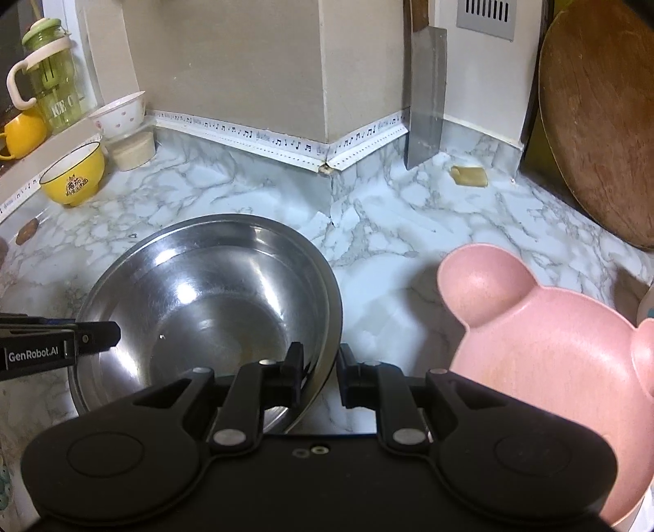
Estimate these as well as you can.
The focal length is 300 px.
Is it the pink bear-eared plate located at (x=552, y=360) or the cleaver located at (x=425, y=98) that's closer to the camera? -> pink bear-eared plate
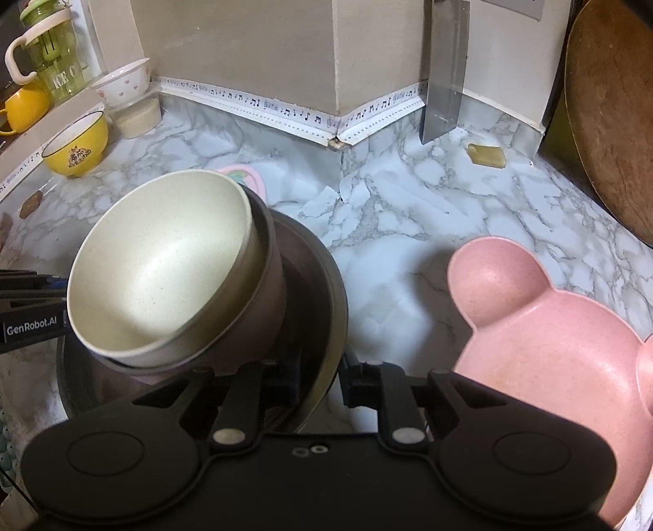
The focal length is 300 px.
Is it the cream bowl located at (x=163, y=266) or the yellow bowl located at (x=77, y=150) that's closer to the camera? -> cream bowl
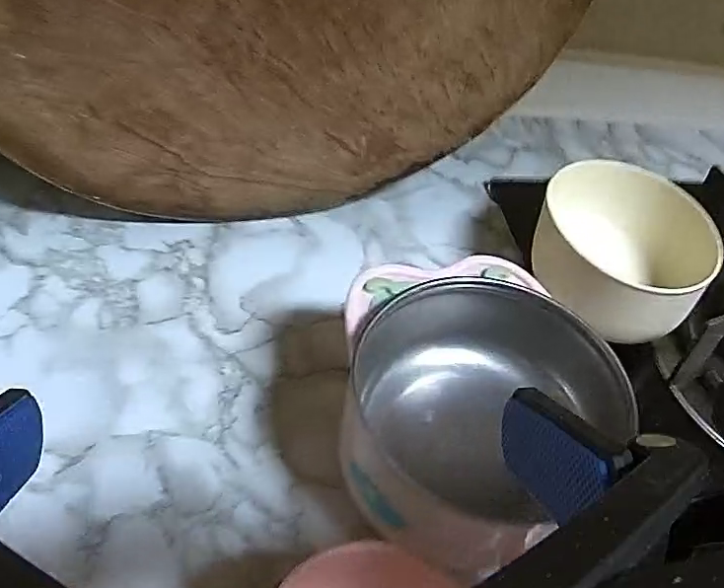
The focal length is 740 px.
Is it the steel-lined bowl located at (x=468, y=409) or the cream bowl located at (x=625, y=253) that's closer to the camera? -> steel-lined bowl
